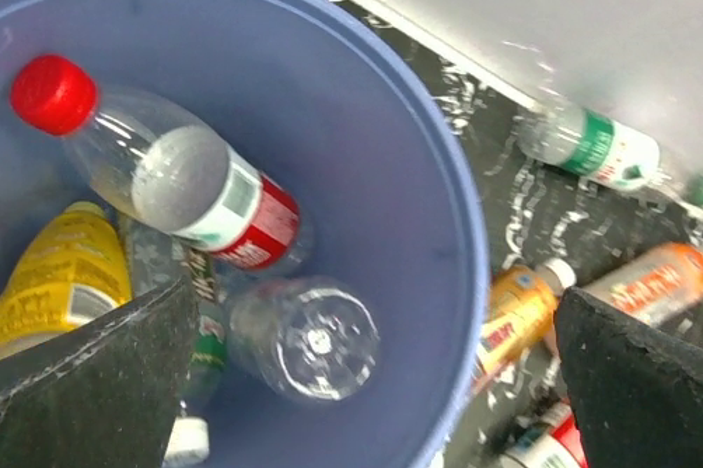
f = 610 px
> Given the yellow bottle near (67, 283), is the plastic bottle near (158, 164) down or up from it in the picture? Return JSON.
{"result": "up"}
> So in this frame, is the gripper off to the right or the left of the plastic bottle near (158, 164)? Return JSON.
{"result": "right"}
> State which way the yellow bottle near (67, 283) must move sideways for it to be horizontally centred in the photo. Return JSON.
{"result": "right"}
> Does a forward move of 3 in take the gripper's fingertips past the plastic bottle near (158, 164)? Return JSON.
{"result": false}
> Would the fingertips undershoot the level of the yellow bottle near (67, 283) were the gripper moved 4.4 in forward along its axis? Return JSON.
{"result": false}
